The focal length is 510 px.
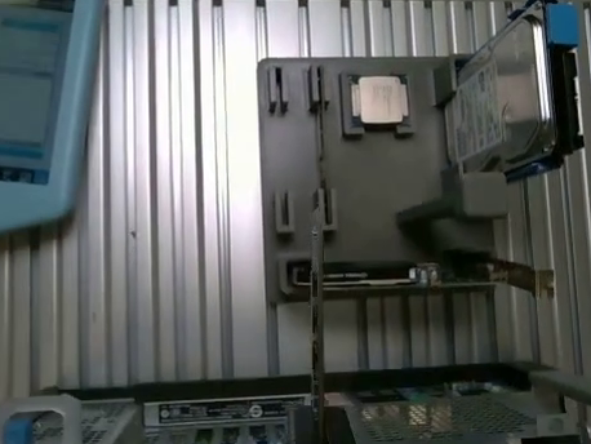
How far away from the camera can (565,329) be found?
1.550ft

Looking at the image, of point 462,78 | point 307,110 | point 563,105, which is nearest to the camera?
point 563,105

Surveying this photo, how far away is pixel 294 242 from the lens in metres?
0.442

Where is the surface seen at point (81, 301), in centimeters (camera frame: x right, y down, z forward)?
(-18.1, 6.7, 42.2)

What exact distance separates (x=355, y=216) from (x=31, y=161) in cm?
27.2

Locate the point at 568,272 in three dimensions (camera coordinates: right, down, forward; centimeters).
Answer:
(25.4, 4.8, 48.0)

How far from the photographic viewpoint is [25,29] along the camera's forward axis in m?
0.410

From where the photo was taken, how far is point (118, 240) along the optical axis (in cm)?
43.1

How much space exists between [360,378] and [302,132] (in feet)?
0.719

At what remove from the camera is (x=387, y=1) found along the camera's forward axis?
19.28 inches

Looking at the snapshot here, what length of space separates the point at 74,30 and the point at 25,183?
13.3 centimetres

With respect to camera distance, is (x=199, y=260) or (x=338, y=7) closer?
(x=199, y=260)

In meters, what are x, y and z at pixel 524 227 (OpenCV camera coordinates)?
(0.213, 0.006, 0.479)

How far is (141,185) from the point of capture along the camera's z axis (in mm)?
438

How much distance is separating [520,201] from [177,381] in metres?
0.350

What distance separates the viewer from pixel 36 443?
287mm

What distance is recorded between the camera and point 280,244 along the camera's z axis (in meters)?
0.441

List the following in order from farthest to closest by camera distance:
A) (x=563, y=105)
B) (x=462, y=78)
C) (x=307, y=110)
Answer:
(x=307, y=110) → (x=462, y=78) → (x=563, y=105)

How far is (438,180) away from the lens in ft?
1.519

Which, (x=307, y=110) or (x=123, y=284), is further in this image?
(x=307, y=110)

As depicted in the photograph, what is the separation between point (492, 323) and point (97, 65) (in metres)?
0.423

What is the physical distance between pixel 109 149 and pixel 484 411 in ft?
1.193
